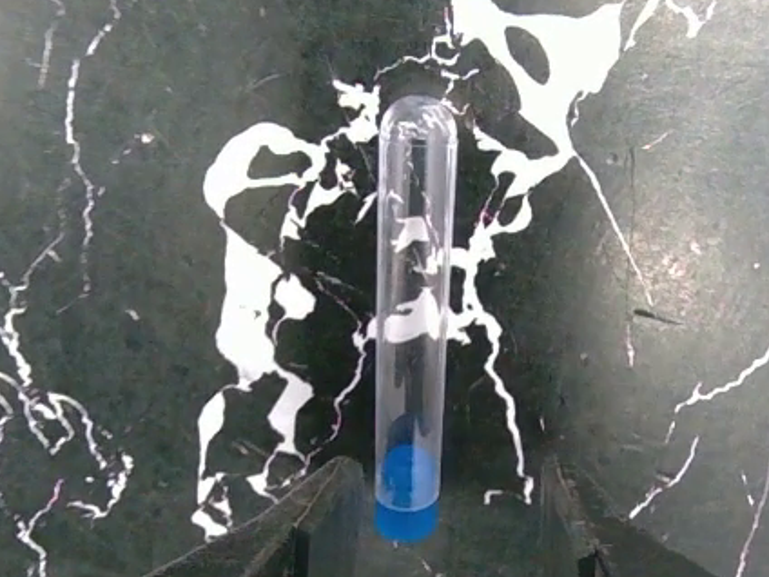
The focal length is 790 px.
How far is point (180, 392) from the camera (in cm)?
15.6
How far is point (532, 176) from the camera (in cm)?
13.4
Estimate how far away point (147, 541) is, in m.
0.175
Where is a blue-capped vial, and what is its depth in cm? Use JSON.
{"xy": [419, 144], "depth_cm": 12.8}
